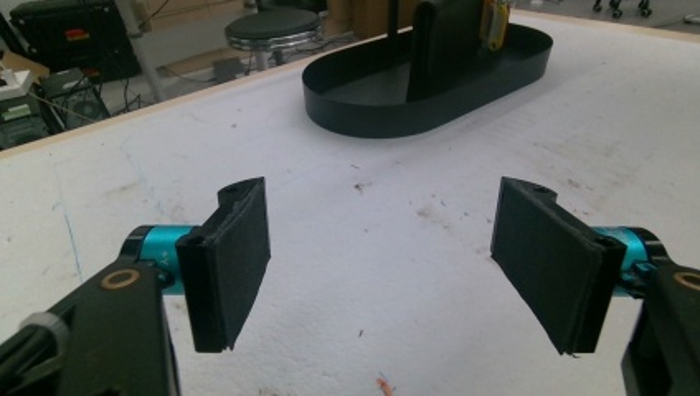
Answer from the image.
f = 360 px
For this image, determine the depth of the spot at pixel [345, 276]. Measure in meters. Roughly 0.195 m from the viewpoint.
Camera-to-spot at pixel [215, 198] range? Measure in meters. Around 0.256 m.
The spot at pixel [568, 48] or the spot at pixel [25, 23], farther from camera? The spot at pixel [25, 23] is further away.
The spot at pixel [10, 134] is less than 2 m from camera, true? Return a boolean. true
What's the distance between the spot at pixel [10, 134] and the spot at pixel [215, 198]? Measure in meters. Looks like 1.319 m.
